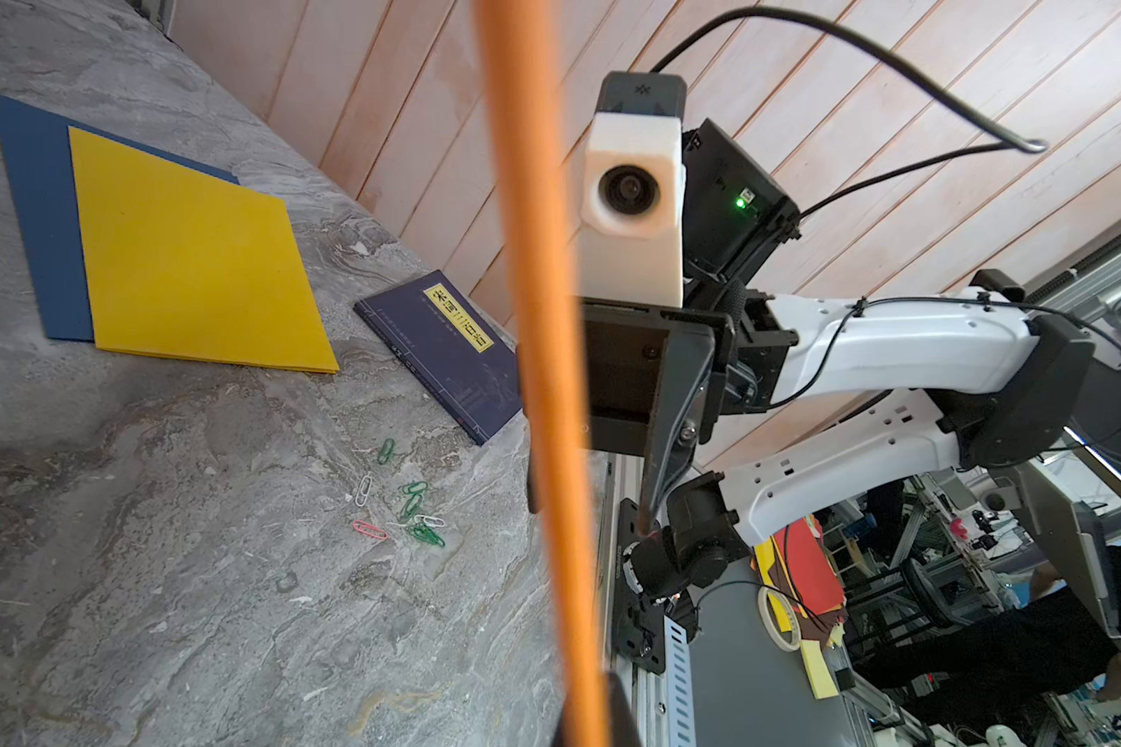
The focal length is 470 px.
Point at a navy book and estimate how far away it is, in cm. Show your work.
Pixel: (432, 327)
Opposite edges: (395, 288), (512, 416)
Size in the image = √((512 - 395)² + (416 - 288)²) = 173 px
Physical size ≈ 17.9 cm
Distance = focal length · physical size / size in the image = 470 · 17.9 / 173 = 48.6 cm
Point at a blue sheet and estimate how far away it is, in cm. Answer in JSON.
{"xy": [59, 301], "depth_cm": 29.5}
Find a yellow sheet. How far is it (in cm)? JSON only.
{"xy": [194, 266], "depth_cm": 37.2}
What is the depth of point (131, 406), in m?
0.292
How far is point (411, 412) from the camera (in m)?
0.446
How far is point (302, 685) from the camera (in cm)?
27.6
